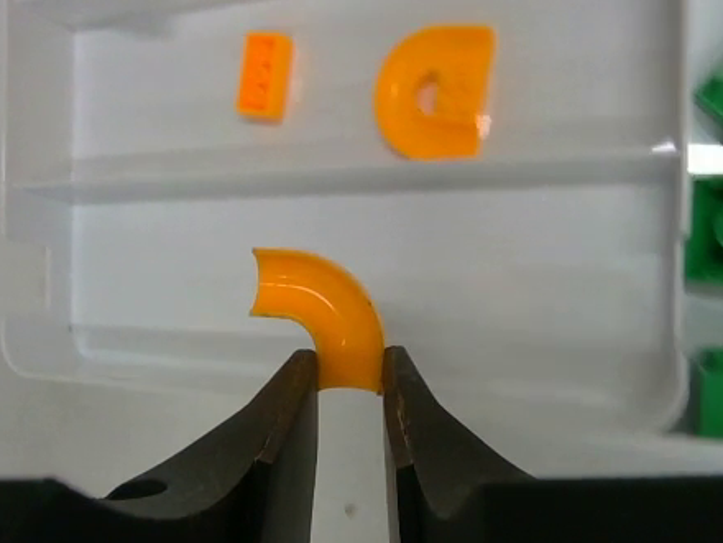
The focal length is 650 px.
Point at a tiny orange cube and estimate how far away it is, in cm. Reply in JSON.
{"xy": [267, 55], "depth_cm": 25.1}
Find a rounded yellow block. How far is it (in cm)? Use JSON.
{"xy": [439, 66], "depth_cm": 22.5}
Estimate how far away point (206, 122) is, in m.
0.274
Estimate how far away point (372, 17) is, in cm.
24.5
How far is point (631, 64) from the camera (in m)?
0.211
